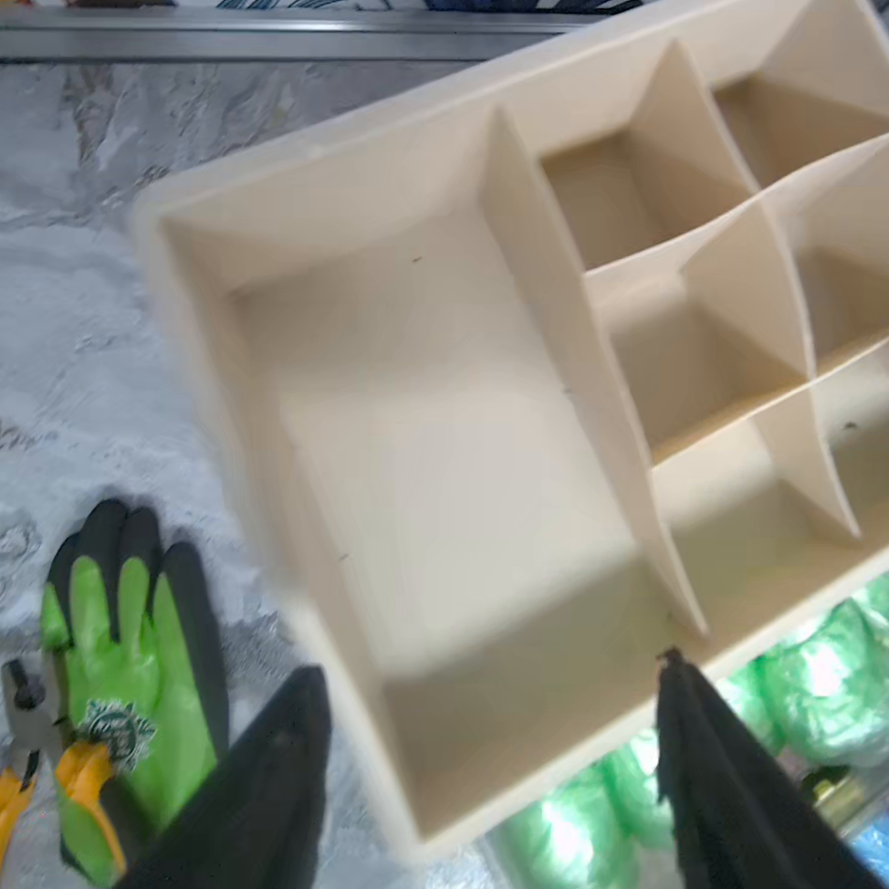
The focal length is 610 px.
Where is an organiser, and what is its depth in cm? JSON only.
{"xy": [442, 423], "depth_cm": 18.5}
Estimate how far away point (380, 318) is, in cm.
18.8
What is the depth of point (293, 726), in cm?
8.1
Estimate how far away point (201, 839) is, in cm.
6.4
